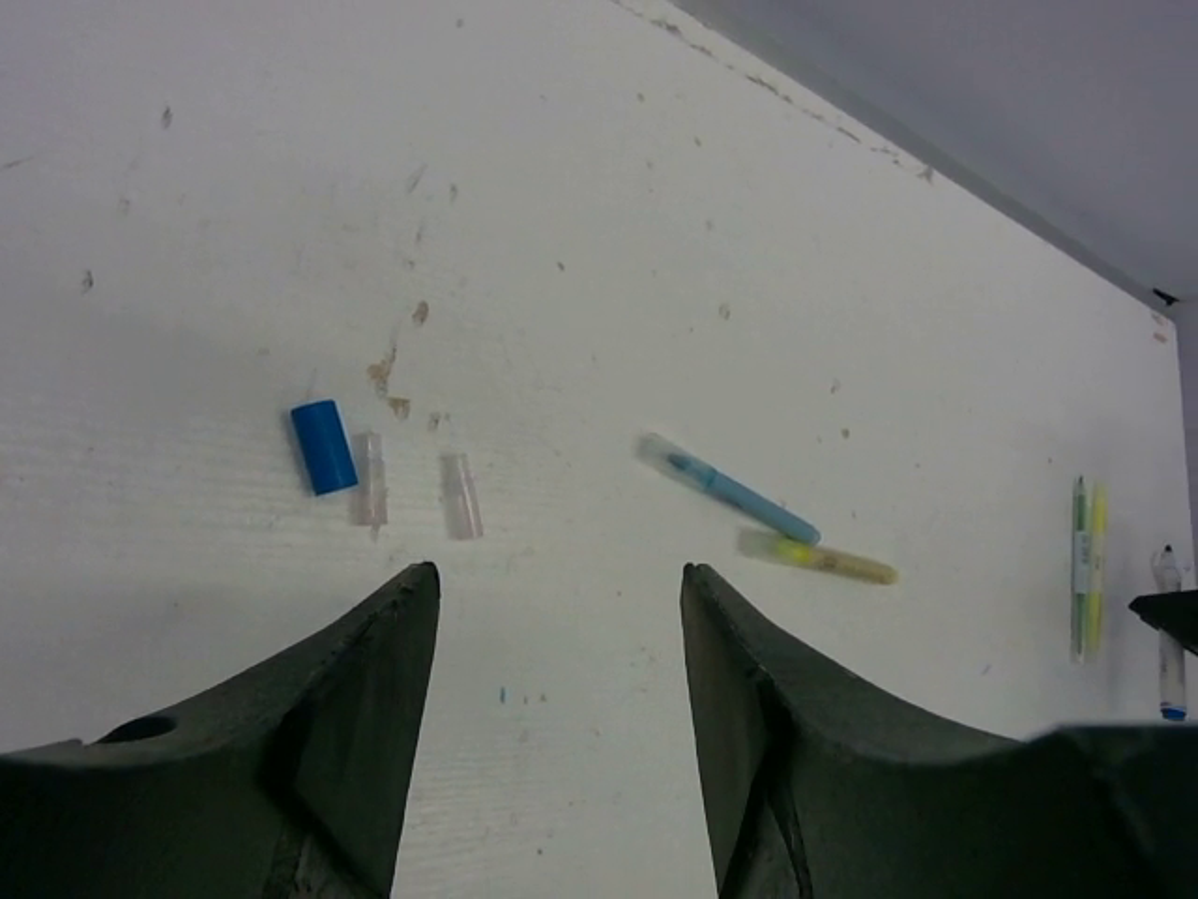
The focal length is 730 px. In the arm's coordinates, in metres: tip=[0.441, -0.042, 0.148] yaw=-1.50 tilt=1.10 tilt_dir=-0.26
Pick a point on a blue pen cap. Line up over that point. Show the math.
Blue pen cap: at (319, 420)
Spot straight below the gripper: (376, 574)
Error right in the picture ~ -0.025 m
Error up in the picture ~ 0.051 m
Picture right, in the arm's axes = (cos(yaw), sin(yaw)) = (cos(-1.50), sin(-1.50)) = (0.071, -0.997)
Picture up, in the arm's axes = (-sin(yaw), cos(yaw)) = (0.997, 0.071)
Move = error right * picture right + error up * picture up = -0.025 * (0.071, -0.997) + 0.051 * (0.997, 0.071) = (0.049, 0.029) m
Goal = tip + move = (0.441, -0.042) + (0.049, 0.029) = (0.490, -0.013) m
Distance to move = sqrt(0.049**2 + 0.029**2) = 0.057 m
Lined up already (within 0.02 m)? 0.057 >= 0.02, so no
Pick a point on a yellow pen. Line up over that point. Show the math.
Yellow pen: at (759, 544)
Spot straight below the gripper: (376, 574)
Error right in the picture ~ 0.193 m
Error up in the picture ~ 0.014 m
Picture right, in the arm's axes = (cos(yaw), sin(yaw)) = (cos(-1.50), sin(-1.50)) = (0.071, -0.997)
Picture up, in the arm's axes = (-sin(yaw), cos(yaw)) = (0.997, 0.071)
Move = error right * picture right + error up * picture up = 0.193 * (0.071, -0.997) + 0.014 * (0.997, 0.071) = (0.028, -0.191) m
Goal = tip + move = (0.441, -0.042) + (0.028, -0.191) = (0.469, -0.233) m
Distance to move = sqrt(0.028**2 + (-0.191)**2) = 0.193 m
Lined up already (within 0.02 m)? 0.193 >= 0.02, so no
